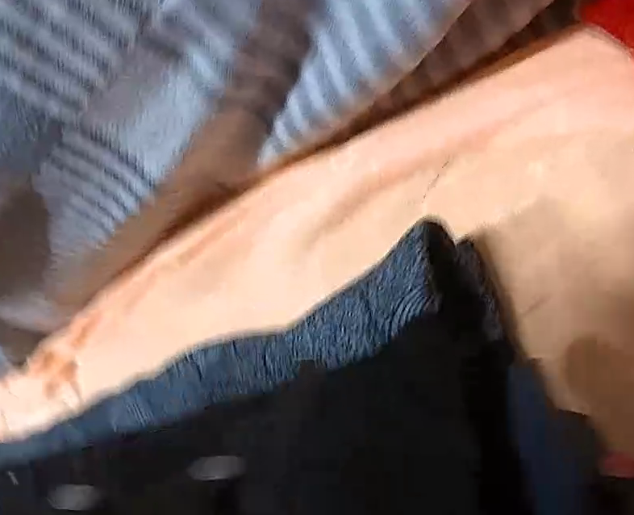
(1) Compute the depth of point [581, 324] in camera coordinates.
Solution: About 14.4 cm.
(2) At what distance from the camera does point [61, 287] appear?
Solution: About 30.0 cm.
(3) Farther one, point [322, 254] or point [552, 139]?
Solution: Point [322, 254].
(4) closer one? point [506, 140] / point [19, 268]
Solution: Point [506, 140].
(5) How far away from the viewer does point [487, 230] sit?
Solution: About 17.3 cm.
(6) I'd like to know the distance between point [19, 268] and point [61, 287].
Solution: About 3.7 cm.
